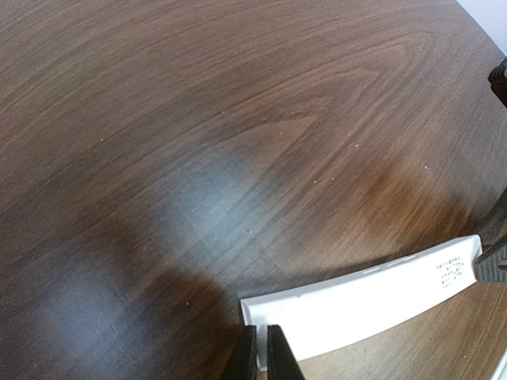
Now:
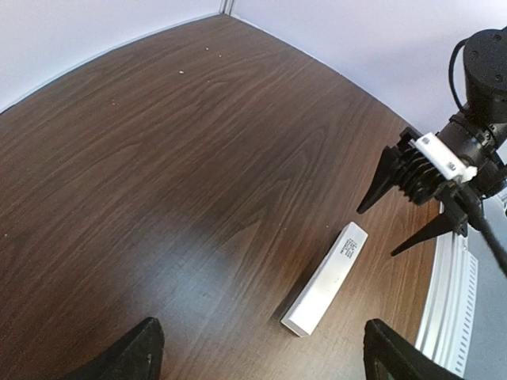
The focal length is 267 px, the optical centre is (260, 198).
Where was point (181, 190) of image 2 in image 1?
[184, 40]
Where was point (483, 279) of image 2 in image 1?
out of view
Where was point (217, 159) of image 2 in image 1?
[262, 13]
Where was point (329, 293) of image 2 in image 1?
[411, 298]
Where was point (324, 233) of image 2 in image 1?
[420, 176]
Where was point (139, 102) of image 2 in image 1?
out of view
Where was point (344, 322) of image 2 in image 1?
[407, 350]
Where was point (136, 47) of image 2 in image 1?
out of view
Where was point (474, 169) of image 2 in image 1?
out of view
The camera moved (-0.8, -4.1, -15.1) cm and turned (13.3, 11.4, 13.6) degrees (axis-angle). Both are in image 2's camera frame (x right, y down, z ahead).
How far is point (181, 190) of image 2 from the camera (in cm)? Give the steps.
Same point in image 1: (184, 40)
Lens distortion: too large to triangulate
Depth: about 30.6 cm
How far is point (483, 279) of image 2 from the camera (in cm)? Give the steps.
Same point in image 1: out of view, so can't triangulate
Depth: about 37.7 cm
